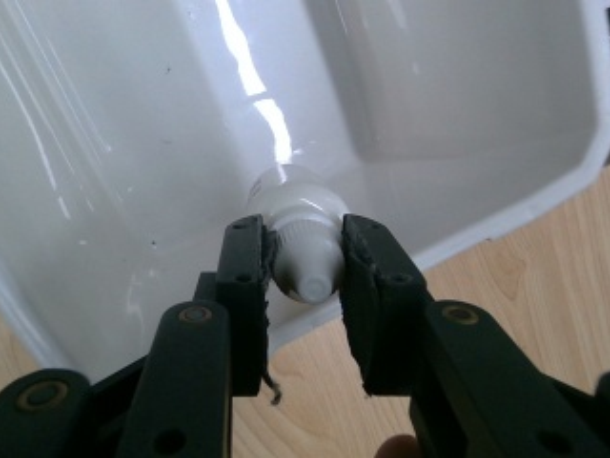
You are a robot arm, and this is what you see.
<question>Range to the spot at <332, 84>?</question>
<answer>0.231 m</answer>
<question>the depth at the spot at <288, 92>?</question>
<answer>0.225 m</answer>
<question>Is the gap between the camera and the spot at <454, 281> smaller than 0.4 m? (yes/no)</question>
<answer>yes</answer>
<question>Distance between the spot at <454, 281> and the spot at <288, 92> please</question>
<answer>0.162 m</answer>
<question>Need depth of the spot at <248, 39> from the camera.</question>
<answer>0.213 m</answer>
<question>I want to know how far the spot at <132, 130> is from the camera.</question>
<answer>0.204 m</answer>
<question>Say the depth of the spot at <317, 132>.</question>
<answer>0.234 m</answer>
